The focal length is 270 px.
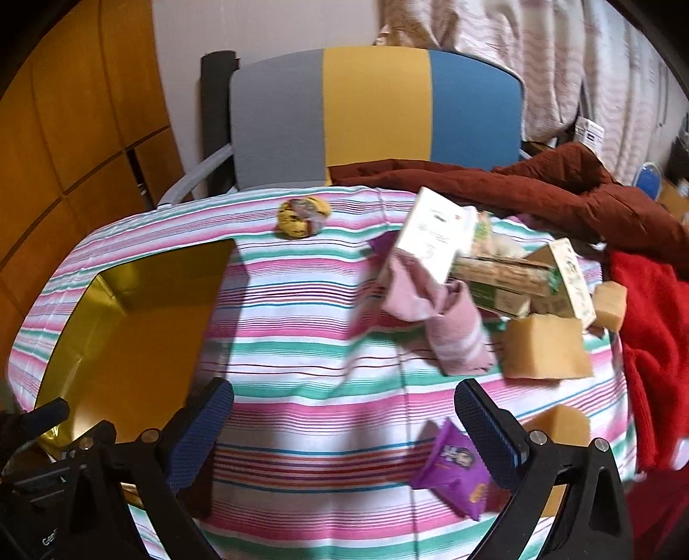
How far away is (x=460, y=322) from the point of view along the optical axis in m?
0.176

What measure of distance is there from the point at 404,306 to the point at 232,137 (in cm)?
101.3

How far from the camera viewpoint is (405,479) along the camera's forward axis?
152mm

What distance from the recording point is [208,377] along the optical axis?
178 mm

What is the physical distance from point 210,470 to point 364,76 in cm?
102.3

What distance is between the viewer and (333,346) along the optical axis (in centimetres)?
23.7

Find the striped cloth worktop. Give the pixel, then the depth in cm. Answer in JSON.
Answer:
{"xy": [310, 387], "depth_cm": 20.5}

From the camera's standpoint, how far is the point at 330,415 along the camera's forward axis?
0.626 ft

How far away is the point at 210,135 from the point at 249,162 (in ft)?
0.872

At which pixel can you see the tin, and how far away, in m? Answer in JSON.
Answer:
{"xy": [125, 327], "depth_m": 0.261}

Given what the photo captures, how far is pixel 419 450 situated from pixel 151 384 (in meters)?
0.257

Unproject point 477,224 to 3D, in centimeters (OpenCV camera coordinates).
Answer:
(16.6, -9.6, 28.9)

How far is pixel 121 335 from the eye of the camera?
252 millimetres

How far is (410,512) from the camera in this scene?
134 mm

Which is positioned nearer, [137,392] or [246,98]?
[137,392]

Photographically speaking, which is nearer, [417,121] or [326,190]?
[326,190]

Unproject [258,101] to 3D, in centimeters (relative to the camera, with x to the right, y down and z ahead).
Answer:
(-31.1, -73.2, 72.6)

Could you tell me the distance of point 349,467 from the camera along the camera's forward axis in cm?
16.4

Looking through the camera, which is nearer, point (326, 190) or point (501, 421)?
point (501, 421)
